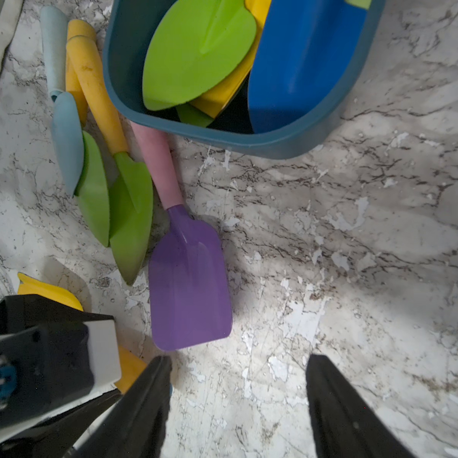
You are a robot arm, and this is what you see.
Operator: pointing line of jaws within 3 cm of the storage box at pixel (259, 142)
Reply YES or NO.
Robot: NO
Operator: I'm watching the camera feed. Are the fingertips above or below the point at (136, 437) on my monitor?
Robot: Above
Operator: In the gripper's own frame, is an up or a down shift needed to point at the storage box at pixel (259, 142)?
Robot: Up
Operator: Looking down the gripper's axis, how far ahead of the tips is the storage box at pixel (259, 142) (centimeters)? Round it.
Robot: Around 7 cm
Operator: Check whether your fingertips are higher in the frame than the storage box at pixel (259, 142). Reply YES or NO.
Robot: NO
